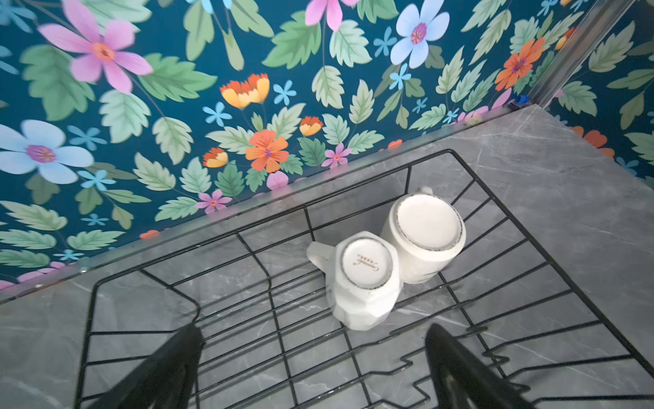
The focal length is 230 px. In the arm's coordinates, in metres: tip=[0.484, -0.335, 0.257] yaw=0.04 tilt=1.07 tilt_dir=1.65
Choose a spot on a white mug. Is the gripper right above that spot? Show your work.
White mug: at (359, 266)
Going straight down, the gripper lands at: (330, 360)
Gap right in the picture ≈ 0.031 m
Gap up in the picture ≈ 0.061 m
Picture right, in the arm's axes = (cos(yaw), sin(yaw)) = (cos(0.04), sin(0.04)) = (0.999, 0.040)
Picture up, in the arm's axes = (-sin(yaw), cos(yaw)) = (-0.040, 0.999)
Move = gap right · picture right + gap up · picture up = 0.031 · (0.999, 0.040) + 0.061 · (-0.040, 0.999) = (0.029, 0.062) m
Target = tip + move = (0.484, -0.335) + (0.029, 0.062) = (0.513, -0.273) m
Length of the move = √(0.029² + 0.062²) = 0.068 m
Lined up (within 0.02 m)? 0.068 ≥ 0.02, so no
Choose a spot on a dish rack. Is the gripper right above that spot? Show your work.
Dish rack: at (282, 357)
Going straight down, the gripper lands at: (330, 360)
Gap right in the picture ≈ -0.061 m
Gap up in the picture ≈ 0.003 m
Picture right, in the arm's axes = (cos(yaw), sin(yaw)) = (cos(0.04), sin(0.04)) = (0.999, 0.040)
Picture up, in the arm's axes = (-sin(yaw), cos(yaw)) = (-0.040, 0.999)
Move = gap right · picture right + gap up · picture up = -0.061 · (0.999, 0.040) + 0.003 · (-0.040, 0.999) = (-0.061, 0.001) m
Target = tip + move = (0.484, -0.335) + (-0.061, 0.001) = (0.423, -0.334) m
Length of the move = √((-0.061)² + 0.001²) = 0.061 m
Lined up (within 0.02 m)? 0.061 ≥ 0.02, so no
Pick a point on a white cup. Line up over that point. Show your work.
White cup: at (423, 226)
Going straight down, the gripper lands at: (330, 360)
Gap right in the picture ≈ 0.110 m
Gap up in the picture ≈ 0.112 m
Picture right, in the arm's axes = (cos(yaw), sin(yaw)) = (cos(0.04), sin(0.04)) = (0.999, 0.040)
Picture up, in the arm's axes = (-sin(yaw), cos(yaw)) = (-0.040, 0.999)
Move = gap right · picture right + gap up · picture up = 0.110 · (0.999, 0.040) + 0.112 · (-0.040, 0.999) = (0.105, 0.116) m
Target = tip + move = (0.484, -0.335) + (0.105, 0.116) = (0.589, -0.219) m
Length of the move = √(0.105² + 0.116²) = 0.156 m
Lined up before moving (within 0.02 m)? 0.156 ≥ 0.02, so no
